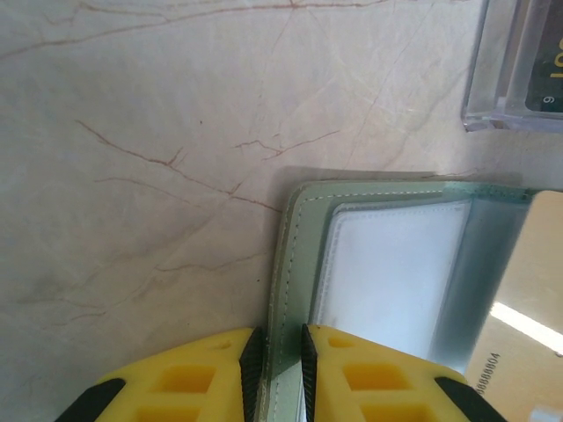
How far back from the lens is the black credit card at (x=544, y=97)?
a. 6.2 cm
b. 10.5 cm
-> b
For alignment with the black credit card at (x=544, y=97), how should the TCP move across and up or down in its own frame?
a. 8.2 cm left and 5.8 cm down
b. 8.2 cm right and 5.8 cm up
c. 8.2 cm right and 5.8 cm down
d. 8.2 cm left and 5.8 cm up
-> b
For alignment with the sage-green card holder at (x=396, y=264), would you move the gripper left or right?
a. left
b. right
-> b
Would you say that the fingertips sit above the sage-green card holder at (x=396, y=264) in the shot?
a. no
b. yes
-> a
